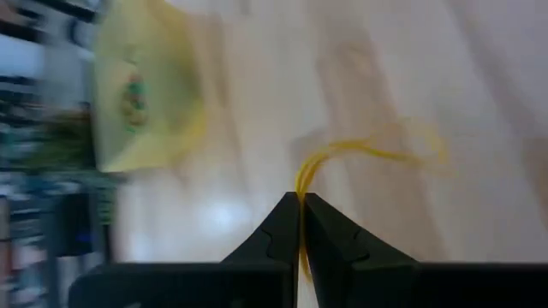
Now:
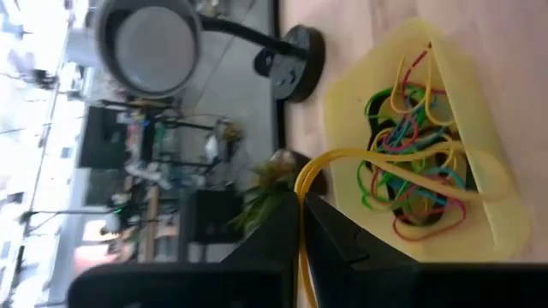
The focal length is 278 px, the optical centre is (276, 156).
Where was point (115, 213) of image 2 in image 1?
out of view
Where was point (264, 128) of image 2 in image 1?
hidden
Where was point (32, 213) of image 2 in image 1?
out of view
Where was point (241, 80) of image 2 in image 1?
hidden
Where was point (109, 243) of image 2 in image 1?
out of view
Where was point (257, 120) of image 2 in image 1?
hidden
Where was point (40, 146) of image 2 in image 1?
out of view
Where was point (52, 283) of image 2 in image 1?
out of view
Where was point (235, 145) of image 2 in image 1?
hidden
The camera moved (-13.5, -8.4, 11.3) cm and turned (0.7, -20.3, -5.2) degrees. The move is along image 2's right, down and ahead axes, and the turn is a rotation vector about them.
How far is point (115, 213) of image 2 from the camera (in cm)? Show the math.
Match in image 1: out of view, so can't triangulate
Estimated depth ≈ 304.6 cm
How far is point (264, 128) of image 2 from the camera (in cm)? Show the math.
Match in image 1: hidden, so can't triangulate
Estimated depth ≈ 255.5 cm
